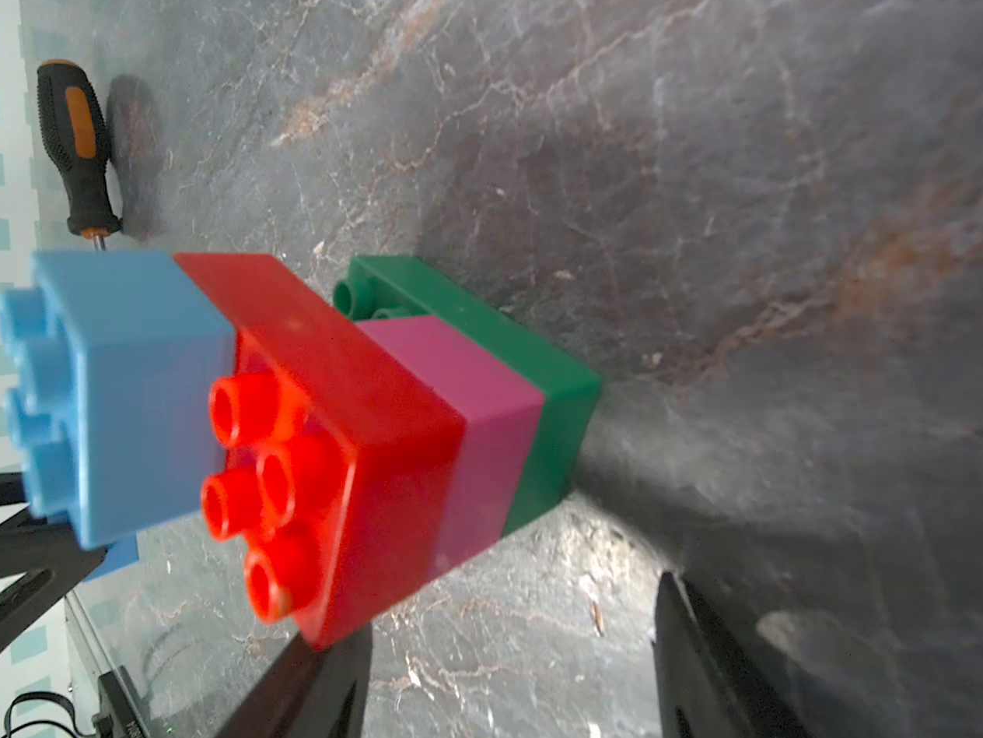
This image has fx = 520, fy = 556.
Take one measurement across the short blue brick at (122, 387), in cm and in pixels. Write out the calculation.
True span ~ 4.2 cm
Edge pixels: (109, 253), (136, 531)
Span in pixels = sqrt((136 - 109)**2 + (531 - 253)**2) = 279 px
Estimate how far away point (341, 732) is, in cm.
8.6
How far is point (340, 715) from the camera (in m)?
0.086
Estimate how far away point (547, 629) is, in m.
0.120
